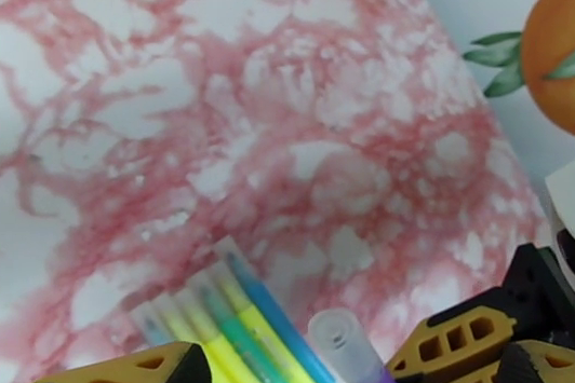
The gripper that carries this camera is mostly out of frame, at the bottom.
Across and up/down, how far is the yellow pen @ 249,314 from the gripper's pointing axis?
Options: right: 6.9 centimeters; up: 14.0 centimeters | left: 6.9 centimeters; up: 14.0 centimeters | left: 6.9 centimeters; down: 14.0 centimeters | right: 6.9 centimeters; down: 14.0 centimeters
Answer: left: 6.9 centimeters; down: 14.0 centimeters
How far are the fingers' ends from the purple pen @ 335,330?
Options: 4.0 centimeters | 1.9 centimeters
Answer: 4.0 centimeters
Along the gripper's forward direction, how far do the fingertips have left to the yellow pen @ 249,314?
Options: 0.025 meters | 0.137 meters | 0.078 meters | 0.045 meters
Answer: 0.137 meters
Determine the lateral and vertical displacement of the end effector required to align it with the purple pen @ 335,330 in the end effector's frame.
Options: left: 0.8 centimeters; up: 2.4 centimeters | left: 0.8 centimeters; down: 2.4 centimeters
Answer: left: 0.8 centimeters; down: 2.4 centimeters
